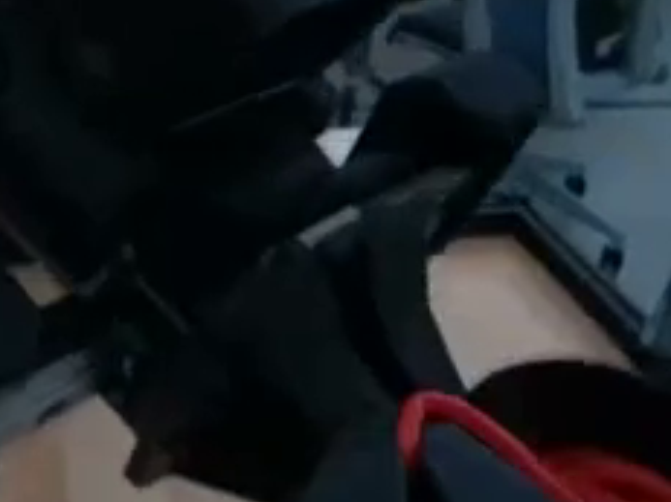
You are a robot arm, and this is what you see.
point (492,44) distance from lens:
2.068 metres
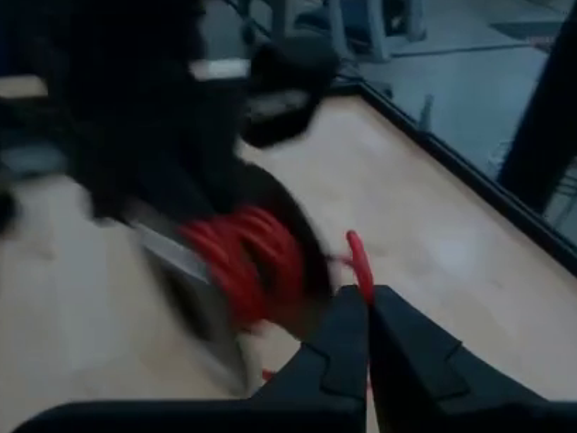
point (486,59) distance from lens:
3.460 metres
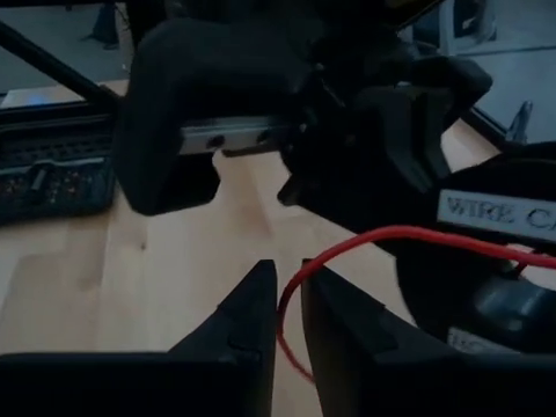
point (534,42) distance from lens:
3.331 metres
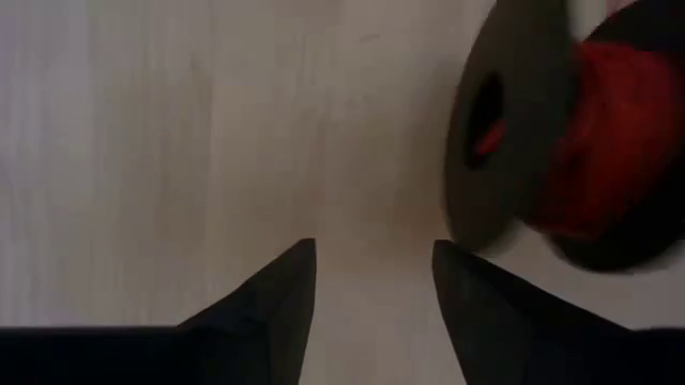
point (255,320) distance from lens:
0.059 metres
